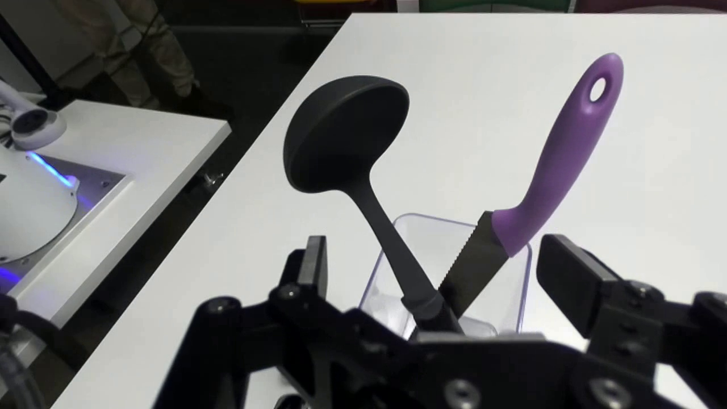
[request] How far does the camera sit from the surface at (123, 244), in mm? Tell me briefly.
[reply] Looks like 567 millimetres.
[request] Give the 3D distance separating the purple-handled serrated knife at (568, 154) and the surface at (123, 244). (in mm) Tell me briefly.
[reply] Around 583 millimetres.
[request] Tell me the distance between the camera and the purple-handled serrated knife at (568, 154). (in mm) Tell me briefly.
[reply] Its depth is about 220 millimetres.
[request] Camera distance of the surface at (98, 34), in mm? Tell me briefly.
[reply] Approximately 1633 millimetres.
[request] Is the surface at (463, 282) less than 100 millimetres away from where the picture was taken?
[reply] No.
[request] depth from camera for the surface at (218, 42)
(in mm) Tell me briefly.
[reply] 2667 millimetres.
